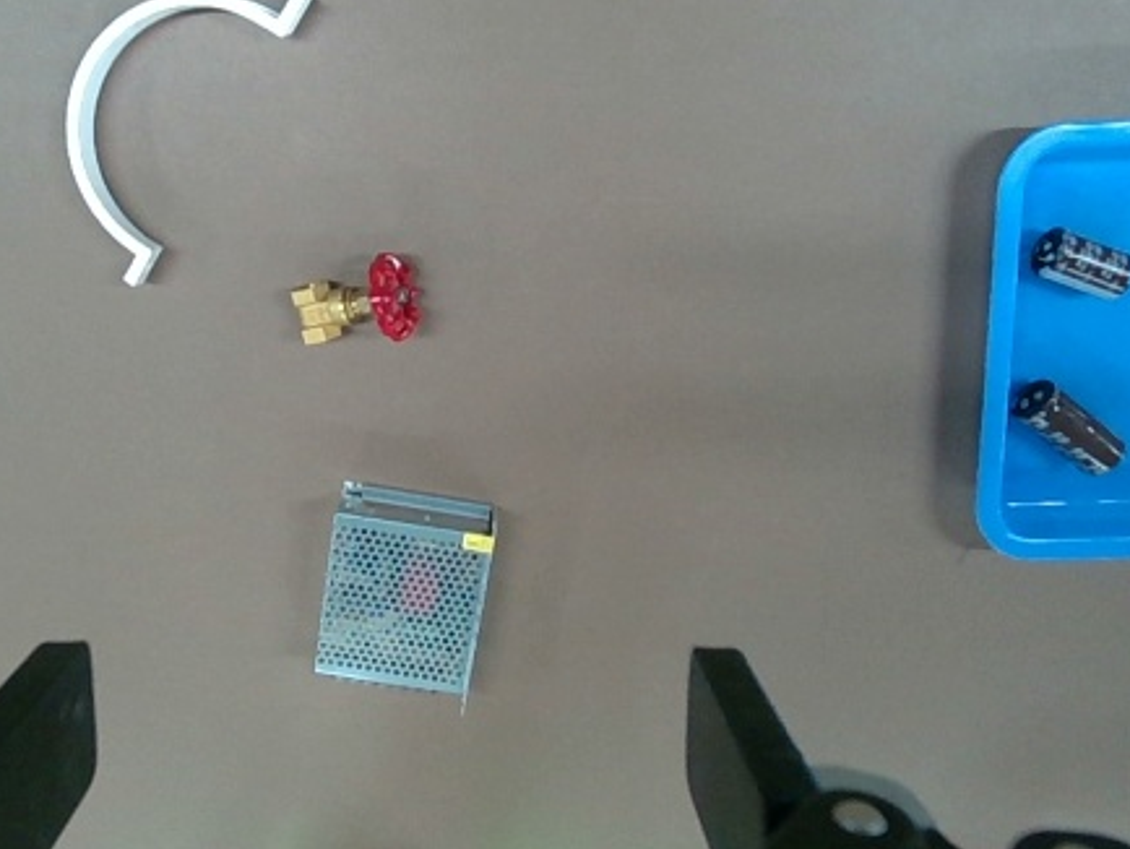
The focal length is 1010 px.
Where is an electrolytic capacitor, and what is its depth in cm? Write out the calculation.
Position in the image: (1045, 402)
Edges: (1022, 388), (1113, 465)
Size in the image = sqrt((1113 - 1022)^2 + (465 - 388)^2) = 119 px
Actual size: about 7.0 cm
Depth = focal length * actual size / size in the image = 1010 * 7.0 / 119 = 59.4 cm
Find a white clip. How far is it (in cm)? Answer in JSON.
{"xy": [279, 22], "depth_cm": 57.4}
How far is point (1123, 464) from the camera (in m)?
0.63
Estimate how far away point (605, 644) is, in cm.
66.9
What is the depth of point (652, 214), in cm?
61.1
